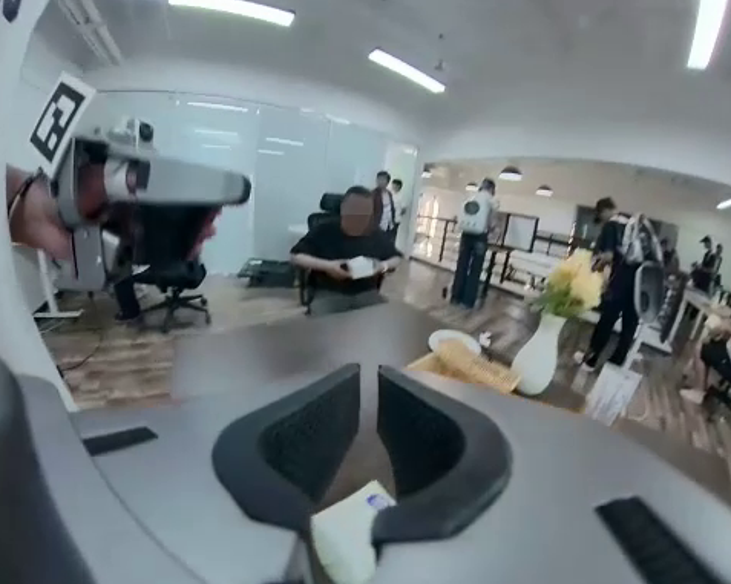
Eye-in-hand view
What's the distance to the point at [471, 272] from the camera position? 2.61 m
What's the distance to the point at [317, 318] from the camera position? 0.76 m
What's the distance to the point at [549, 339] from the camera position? 0.44 m
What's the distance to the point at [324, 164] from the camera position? 3.21 m
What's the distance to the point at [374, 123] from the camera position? 3.35 m
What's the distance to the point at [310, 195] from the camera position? 3.29 m
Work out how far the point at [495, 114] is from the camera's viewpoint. 2.83 m
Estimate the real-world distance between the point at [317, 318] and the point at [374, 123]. 3.96 m
